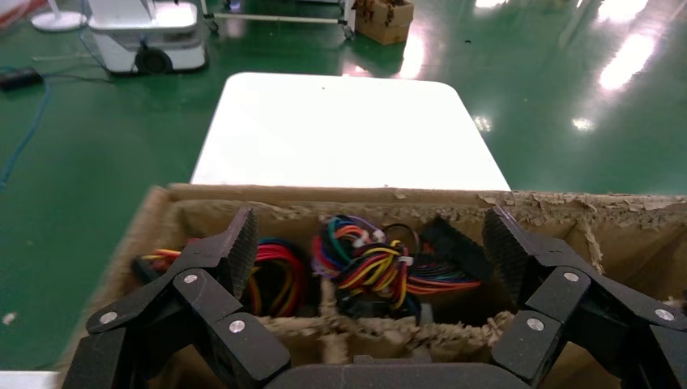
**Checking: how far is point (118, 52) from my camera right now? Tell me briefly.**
209 cm or so.

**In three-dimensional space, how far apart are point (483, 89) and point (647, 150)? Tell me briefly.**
About 99 cm.

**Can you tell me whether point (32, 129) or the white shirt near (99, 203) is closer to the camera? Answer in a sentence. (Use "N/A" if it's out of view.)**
N/A

